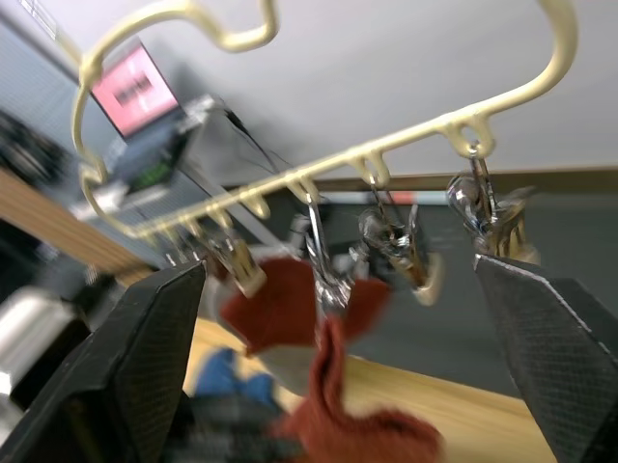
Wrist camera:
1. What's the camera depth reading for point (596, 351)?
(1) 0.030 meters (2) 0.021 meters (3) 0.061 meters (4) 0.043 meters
3
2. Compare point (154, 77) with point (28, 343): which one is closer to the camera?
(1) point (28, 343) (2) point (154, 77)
1
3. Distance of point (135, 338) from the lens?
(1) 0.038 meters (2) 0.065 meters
2
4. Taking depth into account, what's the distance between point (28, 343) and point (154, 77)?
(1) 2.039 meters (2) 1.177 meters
2
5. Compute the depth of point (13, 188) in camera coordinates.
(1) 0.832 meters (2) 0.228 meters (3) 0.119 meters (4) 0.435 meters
4
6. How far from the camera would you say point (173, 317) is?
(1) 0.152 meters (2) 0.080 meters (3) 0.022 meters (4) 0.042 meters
2
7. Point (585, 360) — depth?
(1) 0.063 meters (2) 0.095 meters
1
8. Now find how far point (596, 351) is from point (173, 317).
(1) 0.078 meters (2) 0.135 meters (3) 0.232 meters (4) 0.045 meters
1
